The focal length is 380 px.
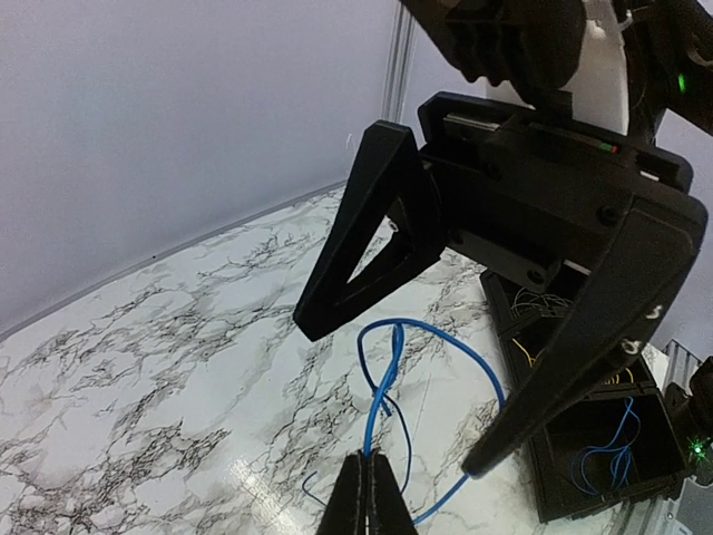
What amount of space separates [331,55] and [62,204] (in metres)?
0.51

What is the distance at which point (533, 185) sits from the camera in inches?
4.02

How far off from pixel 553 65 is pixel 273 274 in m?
0.51

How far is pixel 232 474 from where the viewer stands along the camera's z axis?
0.32 meters

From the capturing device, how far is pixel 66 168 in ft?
1.26

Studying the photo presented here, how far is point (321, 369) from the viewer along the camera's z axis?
431mm

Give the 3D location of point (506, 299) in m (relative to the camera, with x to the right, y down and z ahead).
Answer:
(0.196, 0.033, 0.490)

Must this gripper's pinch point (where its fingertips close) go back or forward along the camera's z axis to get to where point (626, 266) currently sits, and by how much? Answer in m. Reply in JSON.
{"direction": "back", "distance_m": 0.022}

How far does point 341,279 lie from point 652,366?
59.5 centimetres

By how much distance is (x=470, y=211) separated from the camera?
0.478 feet

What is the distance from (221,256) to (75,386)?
0.30 m

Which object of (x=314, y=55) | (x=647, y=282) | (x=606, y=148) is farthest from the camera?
(x=314, y=55)

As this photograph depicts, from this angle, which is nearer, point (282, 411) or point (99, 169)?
point (282, 411)

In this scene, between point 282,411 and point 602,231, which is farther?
point 282,411

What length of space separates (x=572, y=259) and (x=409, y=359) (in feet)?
1.16

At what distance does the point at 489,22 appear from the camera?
0.07m

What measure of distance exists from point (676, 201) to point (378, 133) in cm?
9.8

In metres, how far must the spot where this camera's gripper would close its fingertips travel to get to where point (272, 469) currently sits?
0.29

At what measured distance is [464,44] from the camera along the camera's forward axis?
3.05 inches

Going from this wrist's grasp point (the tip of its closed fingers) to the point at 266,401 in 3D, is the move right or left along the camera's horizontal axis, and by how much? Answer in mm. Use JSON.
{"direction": "left", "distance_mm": 108}

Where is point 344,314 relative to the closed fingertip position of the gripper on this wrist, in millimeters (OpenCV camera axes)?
(-8, -39, 45)

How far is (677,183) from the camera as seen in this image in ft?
0.26

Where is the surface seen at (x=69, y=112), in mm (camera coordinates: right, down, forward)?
(-376, -209, 349)

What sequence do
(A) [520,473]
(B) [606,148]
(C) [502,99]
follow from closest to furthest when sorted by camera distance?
1. (B) [606,148]
2. (C) [502,99]
3. (A) [520,473]

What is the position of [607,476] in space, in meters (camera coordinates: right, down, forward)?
(0.287, 0.236, 0.335)

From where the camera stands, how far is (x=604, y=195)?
0.08m
